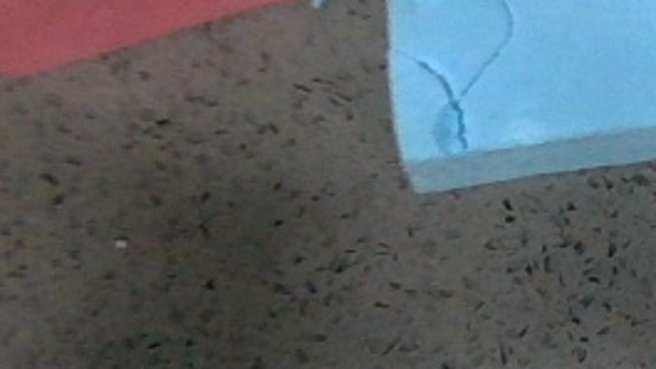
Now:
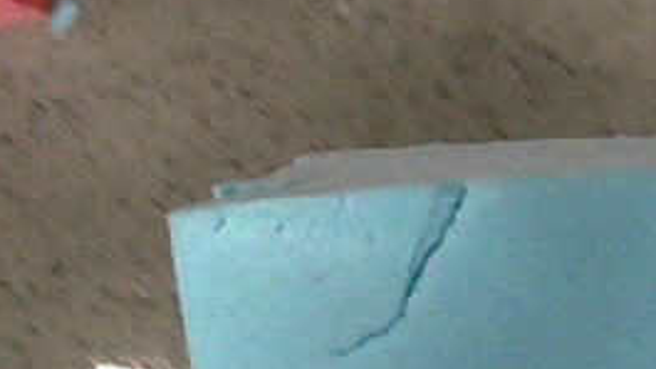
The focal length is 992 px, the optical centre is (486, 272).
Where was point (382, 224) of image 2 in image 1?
moved
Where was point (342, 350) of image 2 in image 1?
moved
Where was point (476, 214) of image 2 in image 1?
moved
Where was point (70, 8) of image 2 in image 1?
out of view
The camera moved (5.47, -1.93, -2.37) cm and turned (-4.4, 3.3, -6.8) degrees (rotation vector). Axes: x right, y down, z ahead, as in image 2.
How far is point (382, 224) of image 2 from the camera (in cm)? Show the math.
Match in image 1: it moved, so can't triangulate
Depth ≈ 6.7 cm
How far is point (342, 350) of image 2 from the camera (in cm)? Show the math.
Match in image 1: it moved, so can't triangulate
Depth ≈ 6.8 cm
